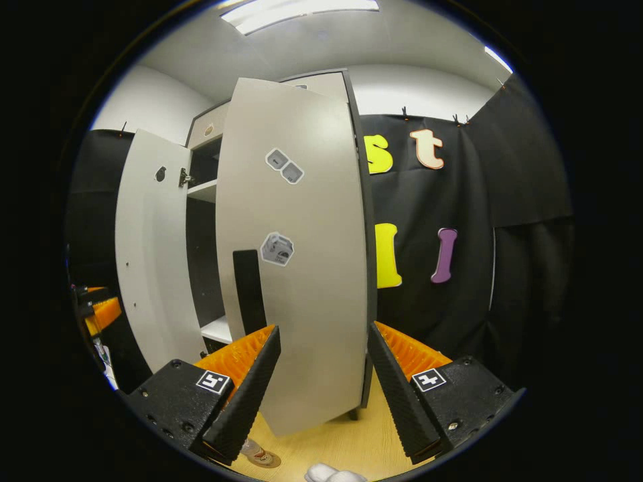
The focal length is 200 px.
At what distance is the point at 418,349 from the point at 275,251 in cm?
31.0

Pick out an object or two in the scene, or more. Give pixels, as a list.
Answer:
- brown coaster (266, 460)

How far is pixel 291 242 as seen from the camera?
0.362 m

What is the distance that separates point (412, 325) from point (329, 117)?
1.034 metres

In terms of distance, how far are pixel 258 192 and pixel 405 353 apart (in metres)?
0.370

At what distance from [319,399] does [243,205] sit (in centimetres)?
56.6

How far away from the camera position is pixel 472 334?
0.773m

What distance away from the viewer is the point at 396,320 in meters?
0.871

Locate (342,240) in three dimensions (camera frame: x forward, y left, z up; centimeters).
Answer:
(35.7, -3.7, 0.1)

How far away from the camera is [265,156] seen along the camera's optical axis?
366mm

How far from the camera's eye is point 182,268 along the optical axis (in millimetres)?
460

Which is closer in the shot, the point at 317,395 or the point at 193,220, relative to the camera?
the point at 317,395

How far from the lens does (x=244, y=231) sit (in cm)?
37.0

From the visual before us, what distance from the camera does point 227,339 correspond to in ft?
1.458

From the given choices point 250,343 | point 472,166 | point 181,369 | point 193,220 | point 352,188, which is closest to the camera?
point 181,369

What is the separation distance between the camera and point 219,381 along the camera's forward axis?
57mm

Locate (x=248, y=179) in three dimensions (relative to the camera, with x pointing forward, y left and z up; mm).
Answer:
(370, 144, 142)

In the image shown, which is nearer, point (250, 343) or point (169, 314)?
point (250, 343)
